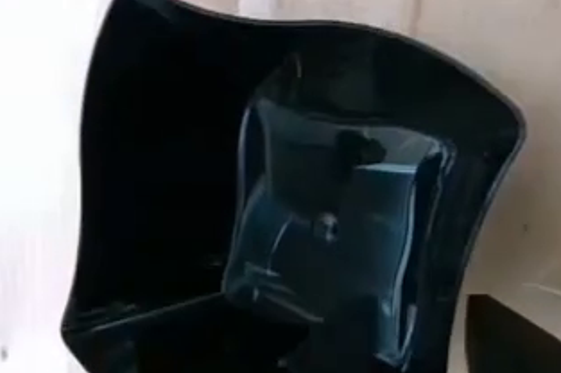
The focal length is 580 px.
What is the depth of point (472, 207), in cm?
11.1
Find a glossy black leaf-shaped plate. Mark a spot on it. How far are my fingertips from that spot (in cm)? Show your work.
Where the fingertips would meet: pixel (422, 325), depth: about 11.0 cm
Glossy black leaf-shaped plate: pixel (302, 146), depth: about 11.9 cm
Forward = object depth - fingertip depth = 11.9 - 11.0 = 0.9 cm
Right of the fingertips: about -2.4 cm
Down from the fingertips: about -3.5 cm
Total distance = sqrt(forward^2 + right^2 + down^2) = sqrt(0.9^2 + (-2.4)^2 + (-3.5)^2) = 4.3 cm
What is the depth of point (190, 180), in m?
0.124
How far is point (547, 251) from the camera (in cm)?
11.7
